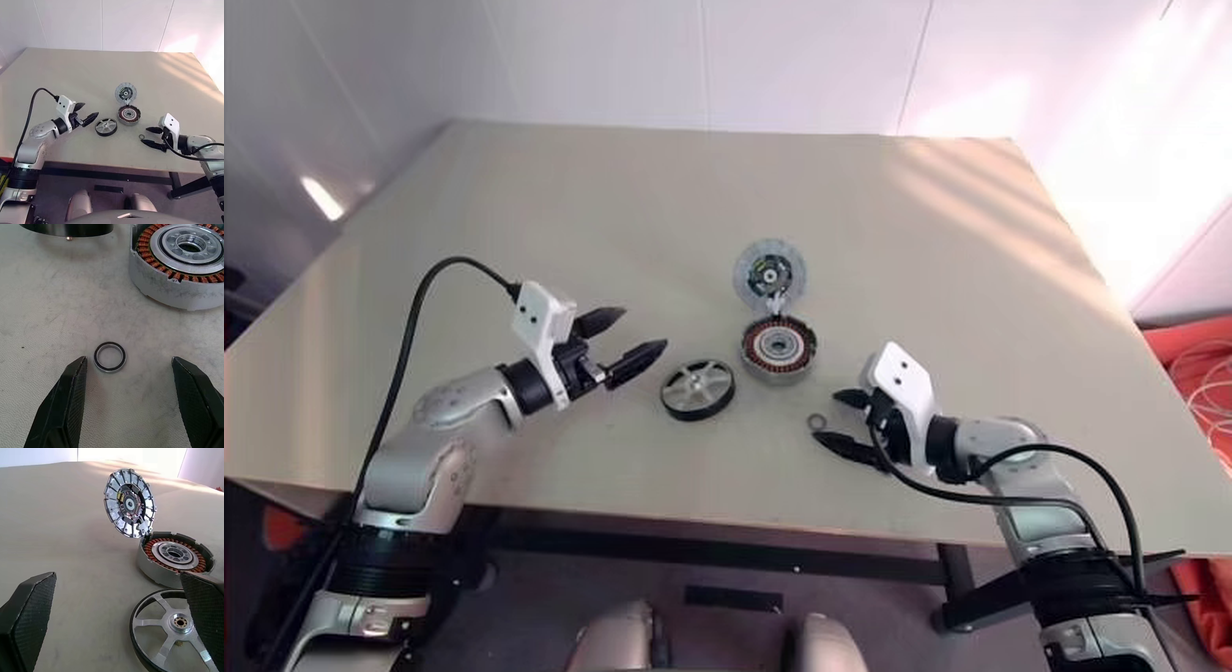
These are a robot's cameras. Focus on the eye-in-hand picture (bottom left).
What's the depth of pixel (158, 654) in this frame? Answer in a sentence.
Pixel (158, 654) sits about 14.2 centimeters away.

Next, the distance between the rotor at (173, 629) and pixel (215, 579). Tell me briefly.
Looks like 8.4 centimeters.

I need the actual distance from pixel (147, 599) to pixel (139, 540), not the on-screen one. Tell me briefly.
Roughly 14.4 centimeters.

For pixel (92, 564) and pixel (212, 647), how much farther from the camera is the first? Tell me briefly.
by 17.3 centimeters

